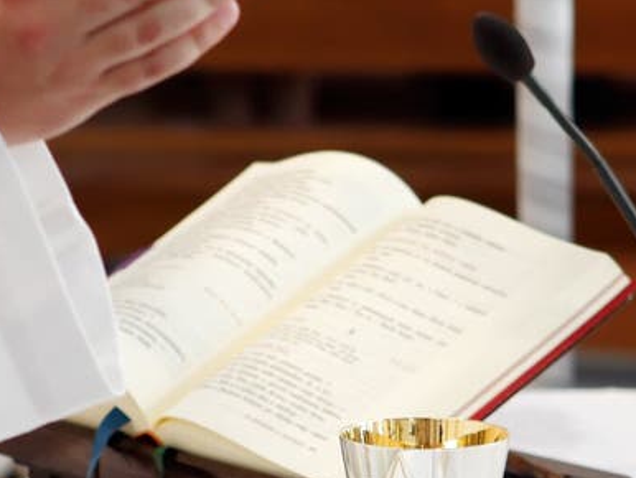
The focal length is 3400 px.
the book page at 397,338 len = 0.29 m
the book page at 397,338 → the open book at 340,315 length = 0.04 m
